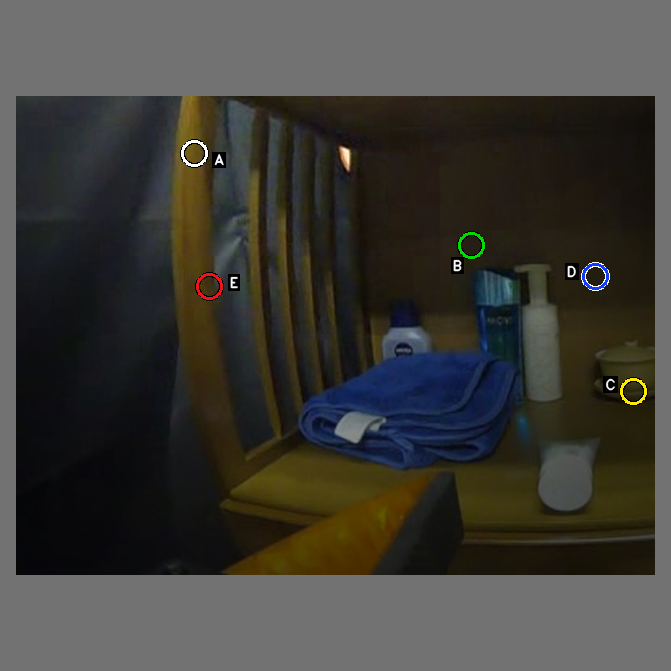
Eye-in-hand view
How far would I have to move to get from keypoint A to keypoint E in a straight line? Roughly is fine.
0.11 m.
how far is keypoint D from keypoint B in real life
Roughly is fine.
0.16 m.
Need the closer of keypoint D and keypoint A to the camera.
Keypoint A.
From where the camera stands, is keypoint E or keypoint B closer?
Keypoint E.
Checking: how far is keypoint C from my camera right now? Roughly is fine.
0.51 m.
